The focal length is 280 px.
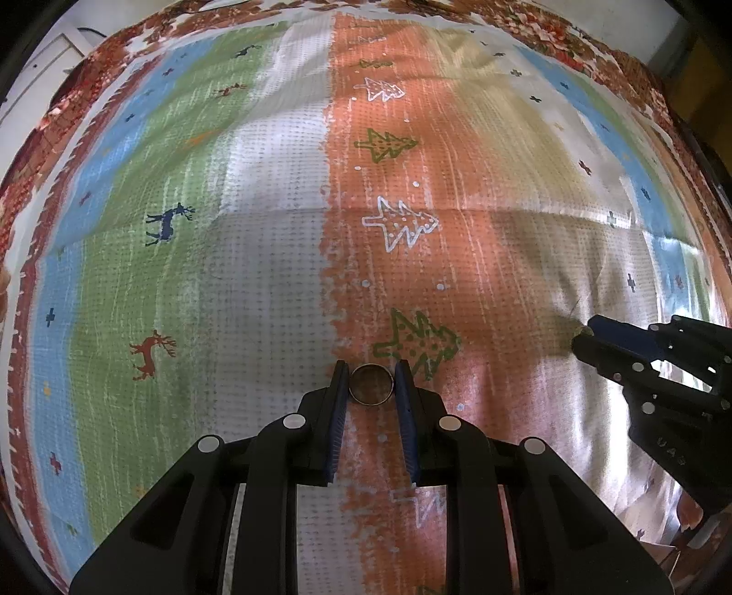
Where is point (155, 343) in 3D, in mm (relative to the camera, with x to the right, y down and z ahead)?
(-114, 22, 116)

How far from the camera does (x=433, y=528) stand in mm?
101

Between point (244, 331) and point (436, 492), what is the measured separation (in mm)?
120

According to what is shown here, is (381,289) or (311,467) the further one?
(381,289)

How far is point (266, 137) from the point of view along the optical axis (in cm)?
16.0

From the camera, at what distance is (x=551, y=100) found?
0.735 feet

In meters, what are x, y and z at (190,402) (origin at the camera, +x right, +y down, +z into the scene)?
(-0.087, 0.048, 0.109)

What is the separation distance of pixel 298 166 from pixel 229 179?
0.148 feet

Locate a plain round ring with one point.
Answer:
[372, 384]

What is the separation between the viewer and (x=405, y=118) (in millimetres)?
181

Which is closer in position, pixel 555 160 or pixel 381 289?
pixel 381 289

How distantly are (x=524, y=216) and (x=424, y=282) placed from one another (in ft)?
0.29

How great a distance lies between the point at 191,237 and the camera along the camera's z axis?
135 mm

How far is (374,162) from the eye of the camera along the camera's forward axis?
163mm

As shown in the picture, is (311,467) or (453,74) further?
(453,74)

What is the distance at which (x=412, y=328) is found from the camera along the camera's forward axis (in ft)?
0.44

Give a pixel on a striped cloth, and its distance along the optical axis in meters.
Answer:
(256, 283), 0.132 meters

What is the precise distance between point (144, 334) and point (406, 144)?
202 mm

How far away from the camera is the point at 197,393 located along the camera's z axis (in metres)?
0.11
